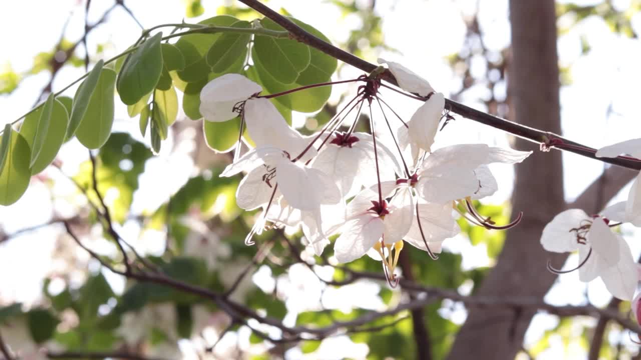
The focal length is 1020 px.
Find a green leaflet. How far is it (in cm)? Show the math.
Location: (98, 113)
Endpoints: (89, 148), (110, 69)
Size in the image = sqrt((110 - 89)^2 + (148 - 69)^2) = 82 px
Physical size: about 3.8 cm
Depth = focal length * physical size / size in the image = 1020 * 3.8 / 82 = 47.3 cm
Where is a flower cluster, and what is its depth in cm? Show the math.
Location: (356, 170)
Endpoints: (205, 119), (518, 219)
Size in the image = sqrt((518 - 205)^2 + (219 - 119)^2) = 329 px
Physical size: about 14.7 cm
Depth = focal length * physical size / size in the image = 1020 * 14.7 / 329 = 45.6 cm
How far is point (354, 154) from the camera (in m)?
0.46
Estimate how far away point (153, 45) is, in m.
0.45
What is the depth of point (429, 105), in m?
0.42
